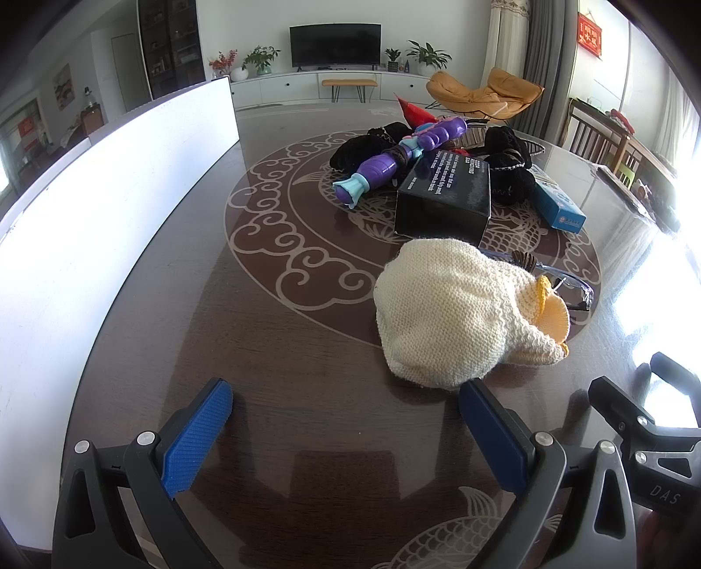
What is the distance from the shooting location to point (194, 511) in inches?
2.96

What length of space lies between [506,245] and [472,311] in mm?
117

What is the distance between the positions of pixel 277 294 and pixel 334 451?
0.276 ft

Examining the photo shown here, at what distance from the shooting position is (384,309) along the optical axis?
0.107 meters

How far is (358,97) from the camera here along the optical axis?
6.355ft

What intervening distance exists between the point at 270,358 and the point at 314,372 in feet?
0.072

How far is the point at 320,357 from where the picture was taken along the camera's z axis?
0.394 feet

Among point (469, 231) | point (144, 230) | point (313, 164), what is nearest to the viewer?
point (469, 231)

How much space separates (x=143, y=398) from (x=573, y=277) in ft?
0.944

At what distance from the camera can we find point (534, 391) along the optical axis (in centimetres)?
10.5

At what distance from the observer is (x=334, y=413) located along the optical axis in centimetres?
10.5

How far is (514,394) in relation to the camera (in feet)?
0.346

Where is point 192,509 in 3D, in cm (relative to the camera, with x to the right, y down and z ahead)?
(-6.3, 8.6, 7.6)

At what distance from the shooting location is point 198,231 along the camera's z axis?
177 millimetres

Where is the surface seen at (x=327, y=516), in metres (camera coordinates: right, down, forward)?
(-0.006, 0.081, 0.079)

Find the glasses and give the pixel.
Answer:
(565, 285)

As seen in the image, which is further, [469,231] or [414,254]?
[469,231]
